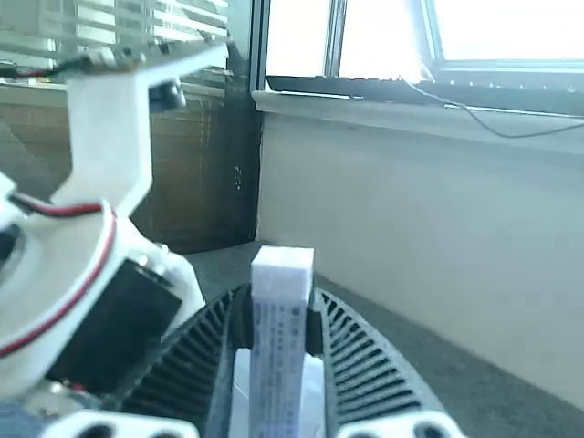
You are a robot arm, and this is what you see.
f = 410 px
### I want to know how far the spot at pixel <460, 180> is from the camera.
Around 45.8 cm.

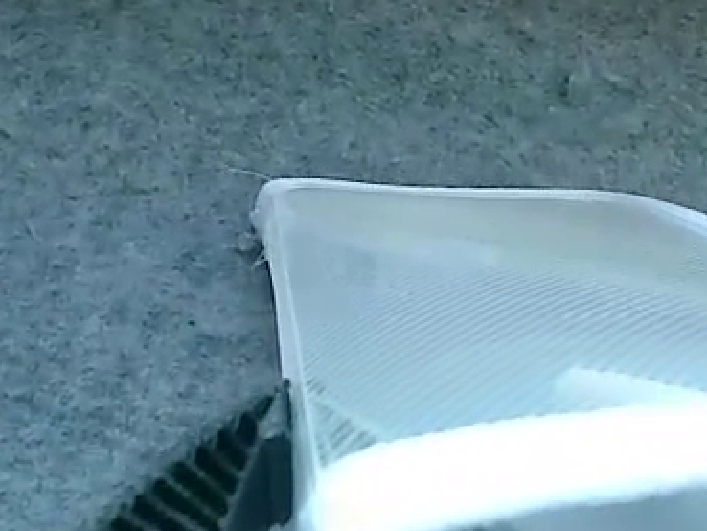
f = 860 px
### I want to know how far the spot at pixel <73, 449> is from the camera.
Around 24.8 cm.

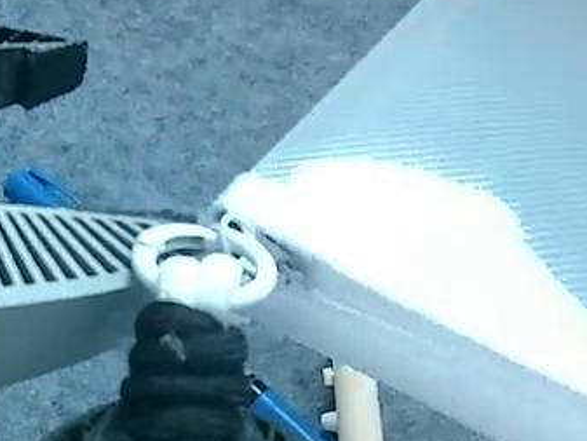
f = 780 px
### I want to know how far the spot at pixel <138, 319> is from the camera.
Around 11.6 cm.

